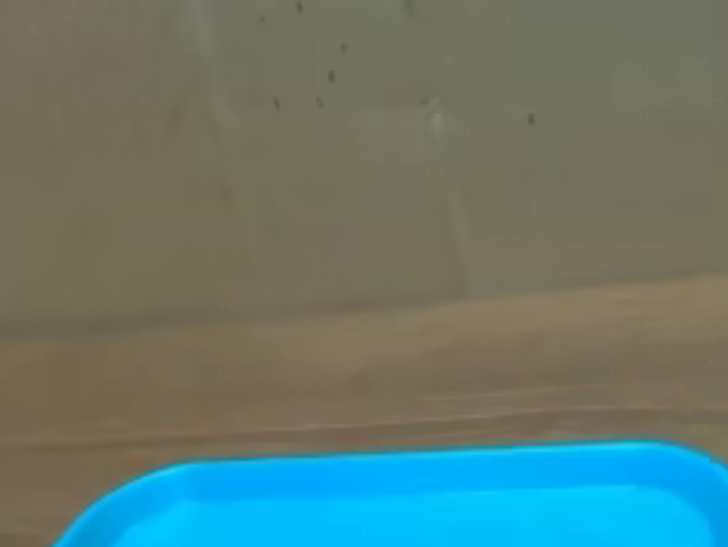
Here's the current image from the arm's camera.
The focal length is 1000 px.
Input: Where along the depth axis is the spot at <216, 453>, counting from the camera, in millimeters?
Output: Roughly 527 mm.
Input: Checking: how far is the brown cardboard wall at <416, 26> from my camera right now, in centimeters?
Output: Approximately 59.2 cm.
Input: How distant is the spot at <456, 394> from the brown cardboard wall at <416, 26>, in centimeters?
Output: Approximately 22.0 cm.
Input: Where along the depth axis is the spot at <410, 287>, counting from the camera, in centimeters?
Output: Looks like 65.8 cm.
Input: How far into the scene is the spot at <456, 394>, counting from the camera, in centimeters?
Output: Maybe 52.5 cm.
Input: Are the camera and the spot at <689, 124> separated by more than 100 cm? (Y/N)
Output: N
